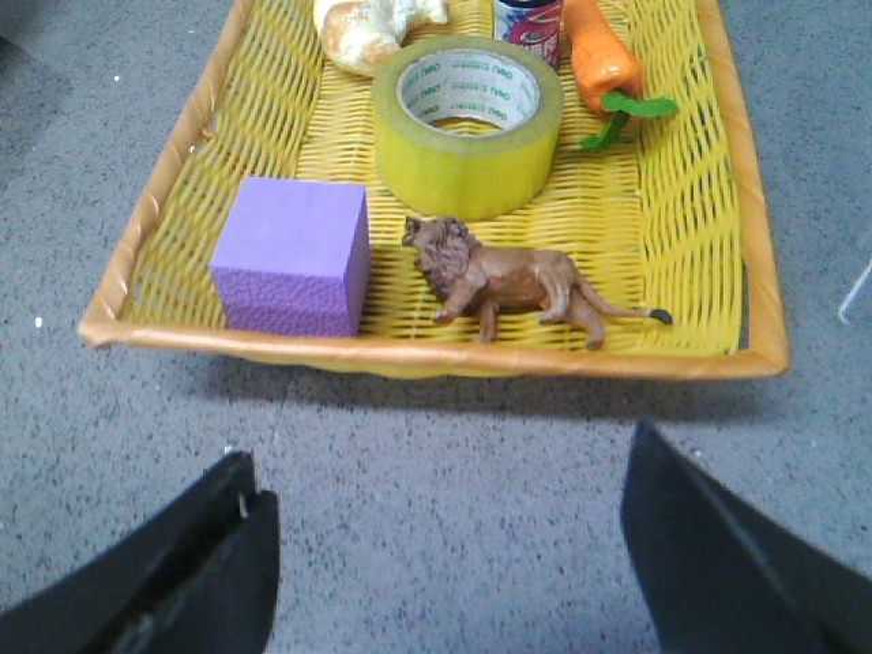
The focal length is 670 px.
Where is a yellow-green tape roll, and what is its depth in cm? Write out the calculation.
Position in the image: (465, 176)
Endpoints: (375, 128), (557, 128)
Span in pixels = 557 - 375 = 182 px
True span ≈ 10.1 cm
Distance = focal length * true span / span in pixels = 670 * 10.1 / 182 = 37.2 cm
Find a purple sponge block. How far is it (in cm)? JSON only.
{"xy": [289, 266], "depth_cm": 29.2}
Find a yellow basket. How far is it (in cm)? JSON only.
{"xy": [661, 218], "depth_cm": 36.5}
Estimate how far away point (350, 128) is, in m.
0.445
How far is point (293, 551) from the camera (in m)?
0.291
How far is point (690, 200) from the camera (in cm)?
35.0
